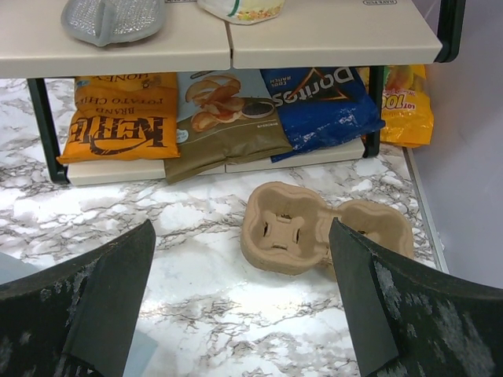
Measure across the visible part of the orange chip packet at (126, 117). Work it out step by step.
Actual span ≈ 15.0 cm
Endpoints: (71, 120), (176, 115)
Span in the image = √((176 − 71)² + (120 − 115)²) = 105 px
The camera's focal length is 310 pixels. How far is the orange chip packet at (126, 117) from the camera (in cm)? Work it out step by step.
Depth = focal length × actual span / span in the image = 310 × 15.0 / 105 = 44.3 cm
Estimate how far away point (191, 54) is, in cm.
29.2
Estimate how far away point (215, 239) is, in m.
0.45
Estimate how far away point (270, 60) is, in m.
0.31
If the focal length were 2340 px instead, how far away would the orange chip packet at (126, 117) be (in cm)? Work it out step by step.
Depth = focal length × actual span / span in the image = 2340 × 15.0 / 105 = 334.3 cm
